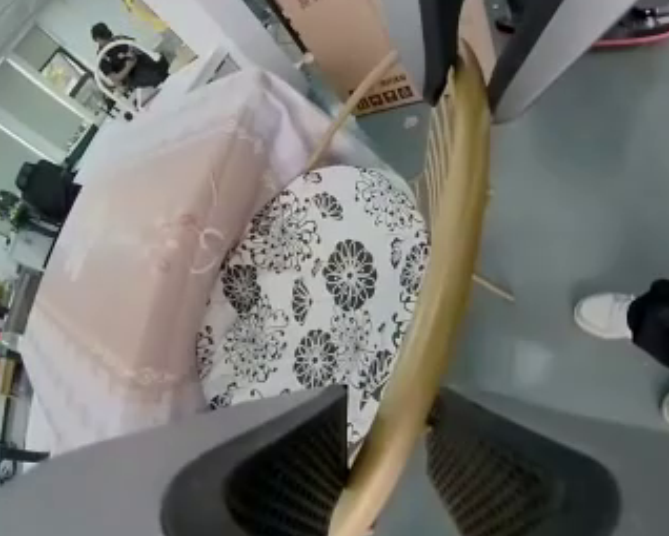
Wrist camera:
Prompt: Give me the range from the camera to the surface at (224, 62).
(A) 1.19 m
(B) 2.34 m
(C) 4.60 m
Response: (A)

Prompt: What distance separates the surface at (343, 249) from the camera?
(A) 0.22 m
(B) 0.43 m
Response: (B)

Prompt: Is the distance from the camera to the surface at (529, 91) greater than the distance to the surface at (127, 169)?
(A) No
(B) Yes
Response: (A)

Prompt: Report the point-to-point distance between the surface at (127, 169) and the surface at (402, 30).
(A) 0.63 m
(B) 1.27 m
Response: (A)

Prompt: What's the camera depth reading for the surface at (434, 434)?
(A) 0.17 m
(B) 0.06 m
(C) 0.10 m
Response: (C)

